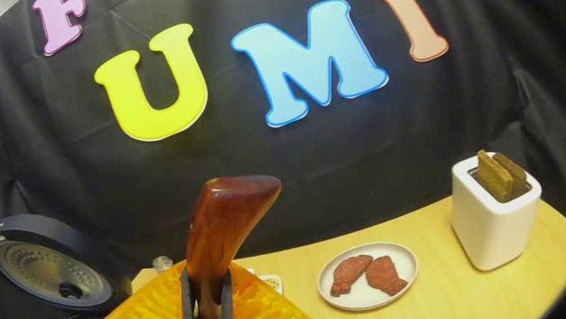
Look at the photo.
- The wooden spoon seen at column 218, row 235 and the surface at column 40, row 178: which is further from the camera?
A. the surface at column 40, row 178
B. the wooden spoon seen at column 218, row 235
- A
